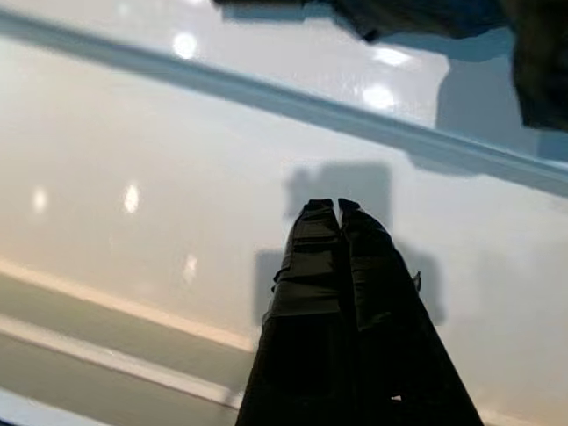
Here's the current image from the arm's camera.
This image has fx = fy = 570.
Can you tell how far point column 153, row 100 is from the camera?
0.39 m
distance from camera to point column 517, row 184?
0.37 m
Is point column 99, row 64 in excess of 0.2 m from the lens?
yes
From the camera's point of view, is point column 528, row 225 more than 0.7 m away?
no
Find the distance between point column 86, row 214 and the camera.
0.40 m
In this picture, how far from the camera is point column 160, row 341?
0.38 m
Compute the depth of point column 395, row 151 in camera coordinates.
0.38 m
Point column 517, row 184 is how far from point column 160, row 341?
0.26 m
